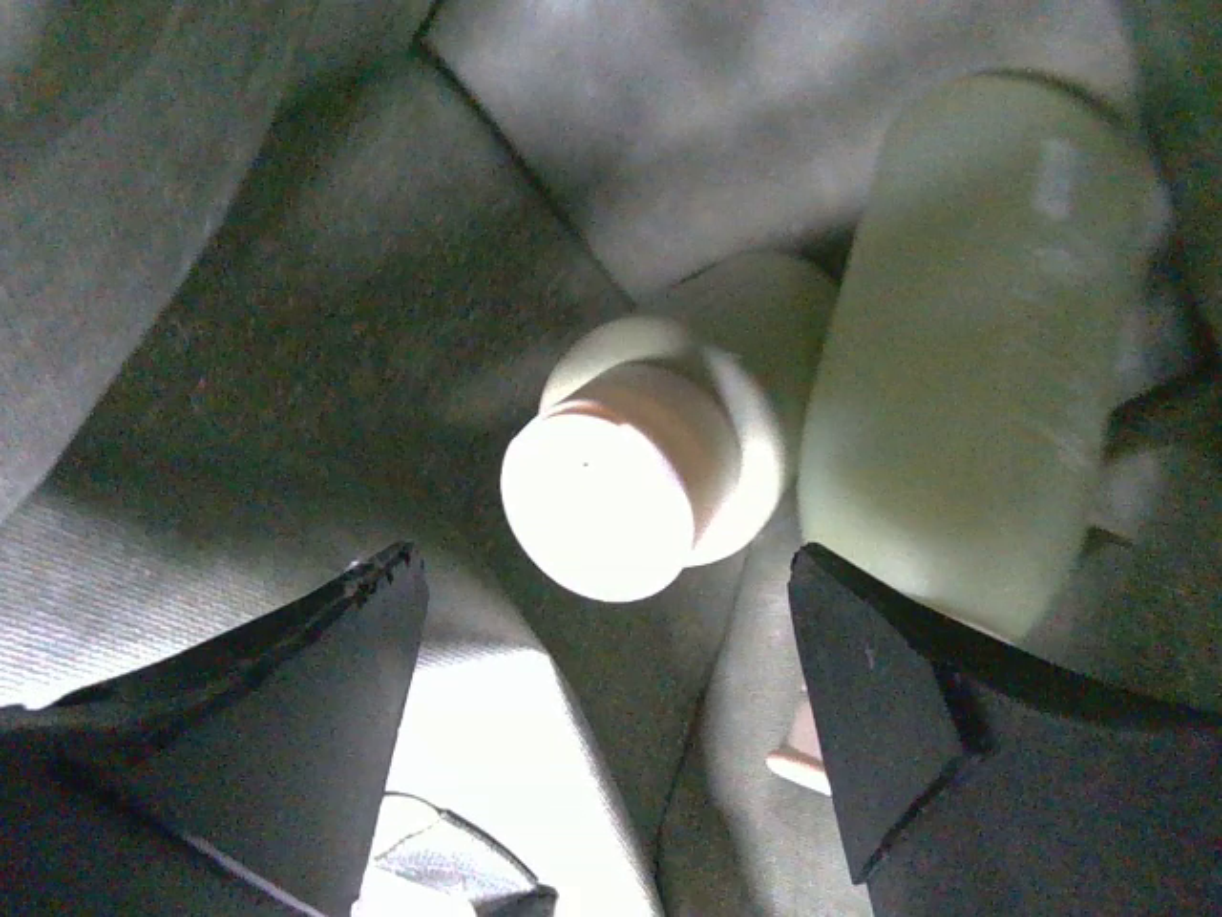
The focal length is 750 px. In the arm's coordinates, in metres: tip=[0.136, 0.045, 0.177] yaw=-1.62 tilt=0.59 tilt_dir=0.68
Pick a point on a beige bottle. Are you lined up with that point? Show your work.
Beige bottle: pixel (652, 467)
Going straight down, the gripper lands at: (628, 526)
Offset right in the image ≈ 0.005 m
Offset up in the image ≈ 0.014 m
Image right, in the arm's axes = (cos(yaw), sin(yaw)) = (cos(-1.62), sin(-1.62)) = (-0.049, -0.999)
Image up, in the arm's axes = (-sin(yaw), cos(yaw)) = (0.999, -0.049)
Move = offset right × image right + offset up × image up = 0.005 × (-0.049, -0.999) + 0.014 × (0.999, -0.049) = (0.014, -0.006) m
New position = tip + move = (0.136, 0.045) + (0.014, -0.006) = (0.150, 0.039) m
Length of the move = √(0.014² + (-0.006)²) = 0.015 m
Lined up (within 0.02 m)? 0.015 < 0.02, so yes
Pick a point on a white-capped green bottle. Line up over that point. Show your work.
White-capped green bottle: pixel (961, 402)
Going straight down, the gripper lands at: (628, 526)
Offset right in the image ≈ 0.061 m
Offset up in the image ≈ 0.021 m
Image right, in the arm's axes = (cos(yaw), sin(yaw)) = (cos(-1.62), sin(-1.62)) = (-0.049, -0.999)
Image up, in the arm's axes = (-sin(yaw), cos(yaw)) = (0.999, -0.049)
Move = offset right × image right + offset up × image up = 0.061 × (-0.049, -0.999) + 0.021 × (0.999, -0.049) = (0.018, -0.062) m
New position = tip + move = (0.136, 0.045) + (0.018, -0.062) = (0.154, -0.017) m
Length of the move = √(0.018² + (-0.062)²) = 0.065 m
Lined up already (within 0.02 m)? 0.065 ≥ 0.02, so no
